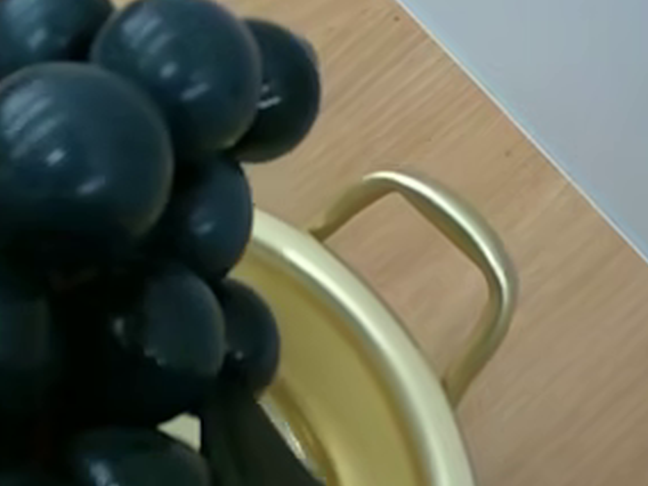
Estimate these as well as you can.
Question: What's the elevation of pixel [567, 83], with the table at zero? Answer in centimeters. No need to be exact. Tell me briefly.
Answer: Its height is 3 cm.

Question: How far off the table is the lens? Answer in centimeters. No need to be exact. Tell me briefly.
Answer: It's 27 cm up.

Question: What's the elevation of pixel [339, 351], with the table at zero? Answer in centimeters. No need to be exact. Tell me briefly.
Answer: Its height is 7 cm.

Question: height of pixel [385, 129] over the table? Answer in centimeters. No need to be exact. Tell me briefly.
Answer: Its height is 0 cm.

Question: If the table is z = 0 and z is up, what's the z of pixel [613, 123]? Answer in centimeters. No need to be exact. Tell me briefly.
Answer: It's 4 cm up.

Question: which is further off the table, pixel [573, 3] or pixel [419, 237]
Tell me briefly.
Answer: It's pixel [573, 3].

